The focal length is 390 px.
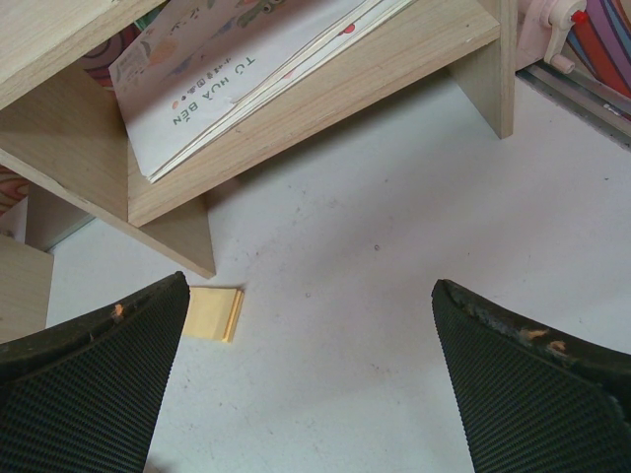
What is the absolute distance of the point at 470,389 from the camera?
11.5 centimetres

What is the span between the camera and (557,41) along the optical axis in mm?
354

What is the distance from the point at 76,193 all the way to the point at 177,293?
0.19 meters

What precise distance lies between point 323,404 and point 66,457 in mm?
259

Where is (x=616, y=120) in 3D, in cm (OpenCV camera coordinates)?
(26.2, -10.4, 33.6)

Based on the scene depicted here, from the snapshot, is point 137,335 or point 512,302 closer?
point 137,335

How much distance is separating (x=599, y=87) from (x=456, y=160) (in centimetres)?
17.4

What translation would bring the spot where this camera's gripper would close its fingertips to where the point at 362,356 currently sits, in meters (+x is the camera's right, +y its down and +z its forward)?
(0.041, 0.078, 0.171)

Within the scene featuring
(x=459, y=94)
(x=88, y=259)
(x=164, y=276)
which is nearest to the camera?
(x=459, y=94)

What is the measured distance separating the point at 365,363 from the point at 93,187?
25.4 cm

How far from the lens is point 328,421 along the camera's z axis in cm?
30.9

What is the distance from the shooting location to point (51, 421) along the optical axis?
0.241 feet

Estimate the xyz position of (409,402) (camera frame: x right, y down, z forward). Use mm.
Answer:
(72, 122, 292)

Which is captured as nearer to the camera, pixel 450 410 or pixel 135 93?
pixel 450 410

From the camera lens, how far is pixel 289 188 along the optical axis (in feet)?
1.41

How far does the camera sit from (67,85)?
0.32m

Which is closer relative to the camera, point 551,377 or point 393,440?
point 551,377

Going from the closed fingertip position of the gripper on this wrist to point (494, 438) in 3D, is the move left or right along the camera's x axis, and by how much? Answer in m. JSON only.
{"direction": "right", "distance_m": 0.048}

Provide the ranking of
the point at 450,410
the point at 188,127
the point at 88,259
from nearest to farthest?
the point at 450,410, the point at 188,127, the point at 88,259

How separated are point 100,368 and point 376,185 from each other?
32.9 centimetres

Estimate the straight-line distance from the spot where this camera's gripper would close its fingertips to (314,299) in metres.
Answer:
0.21

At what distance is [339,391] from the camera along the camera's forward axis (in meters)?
0.32

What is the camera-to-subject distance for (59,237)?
550mm

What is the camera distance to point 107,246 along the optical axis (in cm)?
50.8

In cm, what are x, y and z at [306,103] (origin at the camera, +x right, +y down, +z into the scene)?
(-0.6, -10.3, 29.4)

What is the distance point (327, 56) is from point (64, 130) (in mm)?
208

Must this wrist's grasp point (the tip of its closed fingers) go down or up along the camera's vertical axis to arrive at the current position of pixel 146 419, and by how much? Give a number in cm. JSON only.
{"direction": "down", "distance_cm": 3.5}
